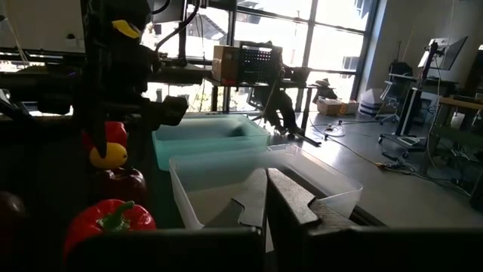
Could you tell me the side and height adjustment to line the gripper up with the red pepper at (115, 215)? No need to be exact.
left 13 centimetres / down 9 centimetres
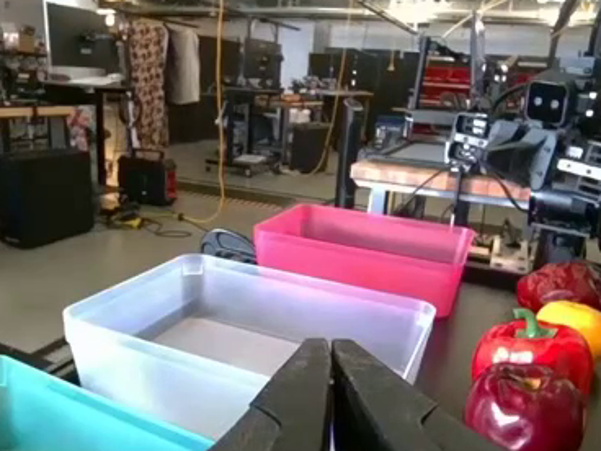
Could you tell me the side and height adjustment to line the gripper up with the fruit at (523, 409)? No need to be exact.
right 14 centimetres / down 15 centimetres
